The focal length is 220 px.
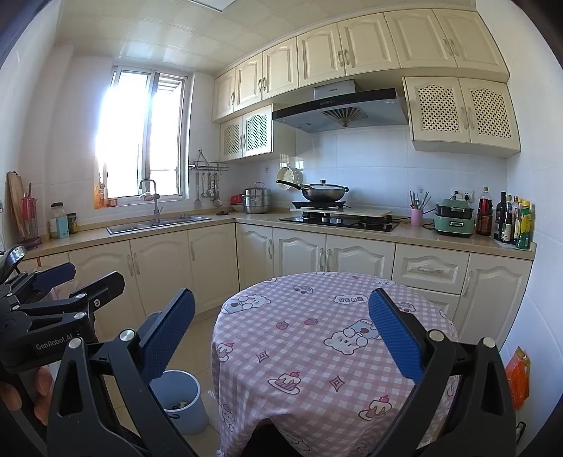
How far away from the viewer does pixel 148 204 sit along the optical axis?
5.442 feet

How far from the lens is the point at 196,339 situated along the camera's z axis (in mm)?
1329

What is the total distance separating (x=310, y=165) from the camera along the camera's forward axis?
1895 mm

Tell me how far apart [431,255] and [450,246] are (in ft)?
0.369

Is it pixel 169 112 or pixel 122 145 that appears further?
pixel 169 112

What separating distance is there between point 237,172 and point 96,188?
1542 millimetres

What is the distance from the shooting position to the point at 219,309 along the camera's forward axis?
1.701 m

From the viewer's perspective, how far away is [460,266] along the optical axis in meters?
0.771

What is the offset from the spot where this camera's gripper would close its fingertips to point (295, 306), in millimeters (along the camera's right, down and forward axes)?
(36, 162, 412)

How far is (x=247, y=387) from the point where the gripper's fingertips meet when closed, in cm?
27.0

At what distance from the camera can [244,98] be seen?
1722mm

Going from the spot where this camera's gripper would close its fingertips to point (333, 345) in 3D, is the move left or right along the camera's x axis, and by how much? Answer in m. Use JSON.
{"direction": "right", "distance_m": 0.102}

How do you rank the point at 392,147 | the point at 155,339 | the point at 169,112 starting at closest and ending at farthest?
1. the point at 155,339
2. the point at 392,147
3. the point at 169,112

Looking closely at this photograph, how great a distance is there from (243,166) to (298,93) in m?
1.166

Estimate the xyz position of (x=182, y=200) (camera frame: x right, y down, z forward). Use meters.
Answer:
(-0.955, -0.282, 1.942)

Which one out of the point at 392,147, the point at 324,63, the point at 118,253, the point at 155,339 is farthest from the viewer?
the point at 392,147

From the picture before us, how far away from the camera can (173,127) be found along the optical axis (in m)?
1.890

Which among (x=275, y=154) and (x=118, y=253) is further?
(x=275, y=154)

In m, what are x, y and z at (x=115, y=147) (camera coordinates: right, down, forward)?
(-1.495, -0.745, 1.446)

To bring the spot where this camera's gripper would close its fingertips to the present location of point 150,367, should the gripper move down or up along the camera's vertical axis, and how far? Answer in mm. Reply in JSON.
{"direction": "down", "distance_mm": 19}

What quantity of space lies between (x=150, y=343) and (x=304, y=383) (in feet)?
1.003

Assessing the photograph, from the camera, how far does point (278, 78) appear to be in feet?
4.772

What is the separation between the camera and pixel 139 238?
1149mm

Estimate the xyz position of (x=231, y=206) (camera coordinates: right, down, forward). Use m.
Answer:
(-0.541, -0.255, 2.351)

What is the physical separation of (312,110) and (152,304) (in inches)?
66.46

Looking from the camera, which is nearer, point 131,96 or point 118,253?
point 118,253

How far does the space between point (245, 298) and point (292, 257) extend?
33.86 inches
